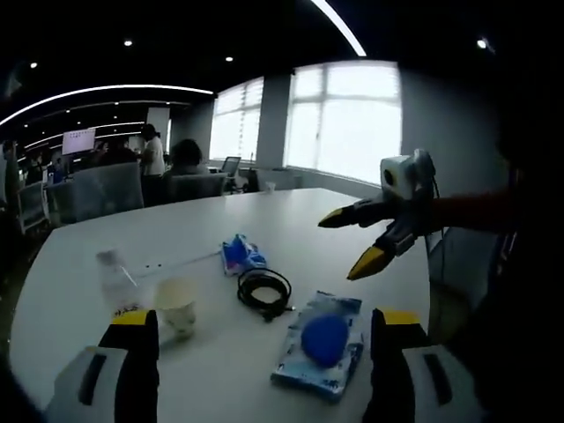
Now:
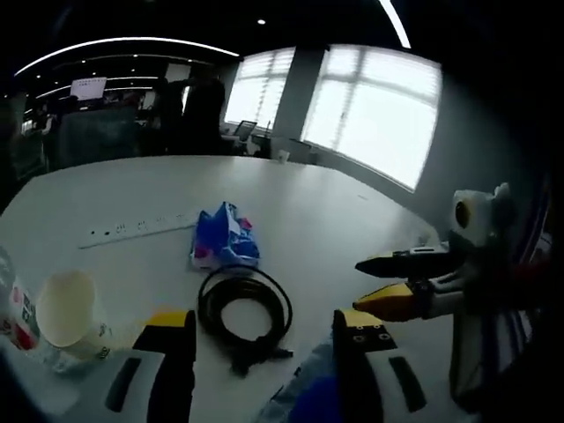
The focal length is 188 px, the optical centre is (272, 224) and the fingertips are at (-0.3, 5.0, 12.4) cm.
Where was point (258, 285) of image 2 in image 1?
[269, 278]
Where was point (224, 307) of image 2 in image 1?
[253, 291]
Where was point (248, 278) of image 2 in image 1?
[263, 275]
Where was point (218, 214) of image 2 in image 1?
[235, 242]
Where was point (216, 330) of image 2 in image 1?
[250, 302]
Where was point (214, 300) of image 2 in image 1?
[247, 288]
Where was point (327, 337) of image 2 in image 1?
[314, 297]
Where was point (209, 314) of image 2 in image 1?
[245, 294]
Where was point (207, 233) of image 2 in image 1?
[231, 254]
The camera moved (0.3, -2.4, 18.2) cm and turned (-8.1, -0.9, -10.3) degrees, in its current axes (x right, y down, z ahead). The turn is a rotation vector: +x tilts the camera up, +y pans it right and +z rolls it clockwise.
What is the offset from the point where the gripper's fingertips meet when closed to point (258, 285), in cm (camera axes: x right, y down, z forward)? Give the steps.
In image 1: (269, 278)
Lens distortion: small
With the camera's turn undone = (269, 278) rotated by (8.1, 0.9, 10.3) degrees = (265, 249)
Disparity in y = 249 - 285 = -36 px
Pixels from centre = 249 - 224 = 25 px
Depth = (focal length * move down - pixels from centre * move ahead) / disparity = (188 * (-2.4) - 25 * 18.2) / (-36) = (-451.2 - 455) / (-36) = -906.2 / (-36) = 25.2 cm
Right of the camera ~ -1.9 cm
Down from the camera ~ 8.6 cm
From the fingertips = (right, down, depth) - fingertips = (-1.9, 8.6, 25.2) - (-0.3, 5.0, 12.4) = (-1.6, 3.6, 12.8) cm
If I closed now, would that point be between the fingertips? no
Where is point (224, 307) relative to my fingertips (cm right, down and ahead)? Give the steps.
In image 1: (253, 291)
Lens distortion: small
With the camera's turn undone = (253, 291) rotated by (8.1, 0.9, 10.3) degrees = (248, 258)
Disparity in y = 258 - 307 = -49 px
Pixels from centre = 258 - 224 = 34 px
Depth = (focal length * move down - pixels from centre * move ahead) / disparity = (188 * (-2.4) - 34 * 18.2) / (-49) = (-451.2 - 618.8) / (-49) = -1070 / (-49) = 21.8 cm
Right of the camera ~ -6.1 cm
Down from the camera ~ 10.6 cm
From the fingertips = (right, down, depth) - fingertips = (-6.1, 10.6, 21.8) - (-0.3, 5.0, 12.4) = (-5.8, 5.6, 9.4) cm
If I closed now, would that point be between the fingertips? no
